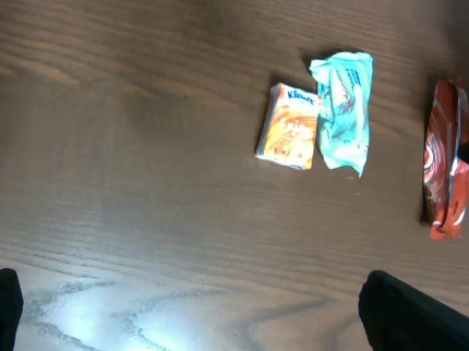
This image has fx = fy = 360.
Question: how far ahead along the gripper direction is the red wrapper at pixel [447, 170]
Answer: The fingertips would draw level with the red wrapper at pixel [447, 170] after a forward move of 0.260 m.

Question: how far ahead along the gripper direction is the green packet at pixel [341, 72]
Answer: The fingertips would draw level with the green packet at pixel [341, 72] after a forward move of 0.270 m.

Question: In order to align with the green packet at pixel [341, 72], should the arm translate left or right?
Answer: The green packet at pixel [341, 72] lies to the gripper's right.

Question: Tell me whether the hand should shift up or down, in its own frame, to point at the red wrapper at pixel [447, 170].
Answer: To aim directly at the red wrapper at pixel [447, 170], the end effector must shift, in its own frame, down.

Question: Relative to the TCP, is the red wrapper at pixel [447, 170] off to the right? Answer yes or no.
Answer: Yes.

